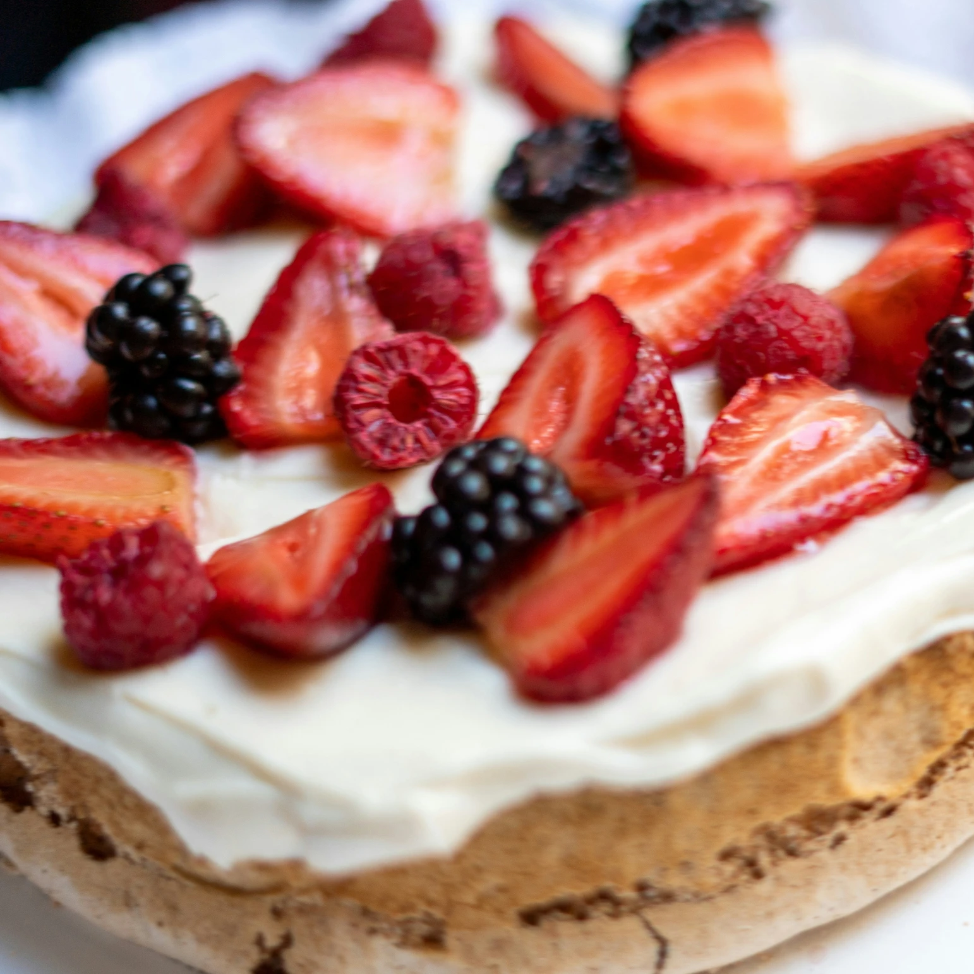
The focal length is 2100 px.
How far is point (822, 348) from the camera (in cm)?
28.3
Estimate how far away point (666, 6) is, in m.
0.363
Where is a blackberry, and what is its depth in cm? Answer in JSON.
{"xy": [475, 524], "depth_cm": 24.5}
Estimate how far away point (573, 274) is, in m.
0.304
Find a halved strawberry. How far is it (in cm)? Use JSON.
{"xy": [672, 259], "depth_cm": 30.4}
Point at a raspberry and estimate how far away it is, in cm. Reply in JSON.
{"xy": [134, 598], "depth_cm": 24.6}
